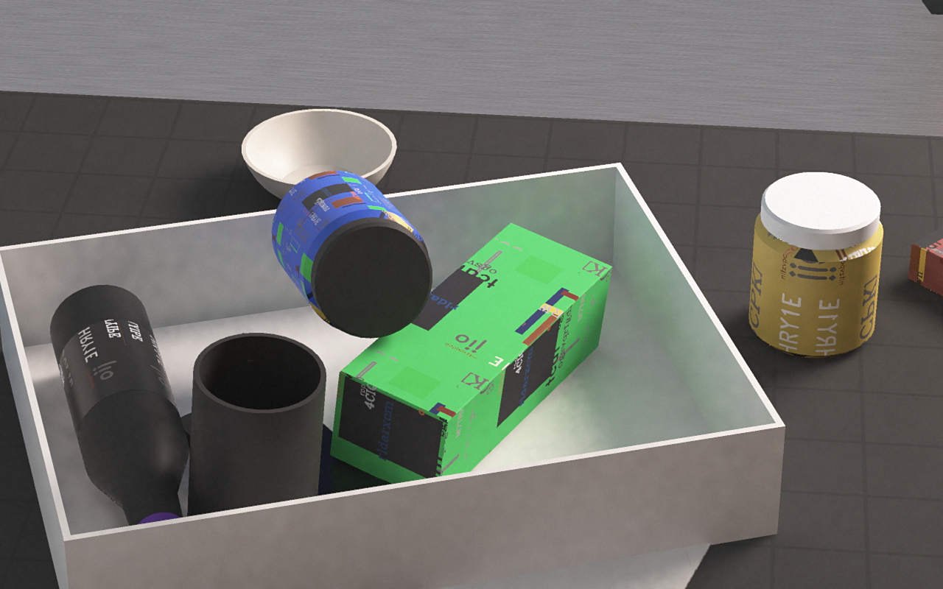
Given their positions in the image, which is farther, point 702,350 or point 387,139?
point 387,139

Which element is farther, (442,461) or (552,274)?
(552,274)

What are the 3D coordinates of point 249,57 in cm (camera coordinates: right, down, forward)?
(-29.6, -31.5, 380.1)

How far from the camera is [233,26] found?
152.65 inches

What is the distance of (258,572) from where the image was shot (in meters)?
1.534

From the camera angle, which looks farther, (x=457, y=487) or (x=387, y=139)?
(x=387, y=139)

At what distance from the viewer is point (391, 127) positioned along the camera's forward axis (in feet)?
6.598

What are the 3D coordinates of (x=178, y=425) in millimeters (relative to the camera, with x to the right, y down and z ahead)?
(-166, 75, 1621)

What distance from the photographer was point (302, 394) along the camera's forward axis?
1578 millimetres

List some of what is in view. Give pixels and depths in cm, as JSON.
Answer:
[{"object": "jar", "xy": [352, 255], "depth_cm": 162.1}, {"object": "bottle", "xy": [121, 401], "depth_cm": 161.8}]

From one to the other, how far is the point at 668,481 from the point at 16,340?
386 millimetres

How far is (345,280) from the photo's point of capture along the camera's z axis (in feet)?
5.329

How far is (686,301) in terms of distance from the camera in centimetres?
171.2

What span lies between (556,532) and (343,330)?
174mm

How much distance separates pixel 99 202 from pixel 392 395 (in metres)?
0.397

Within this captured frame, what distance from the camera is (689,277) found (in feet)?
5.597

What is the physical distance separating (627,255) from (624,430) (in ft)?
0.534

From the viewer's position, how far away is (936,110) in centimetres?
368.5
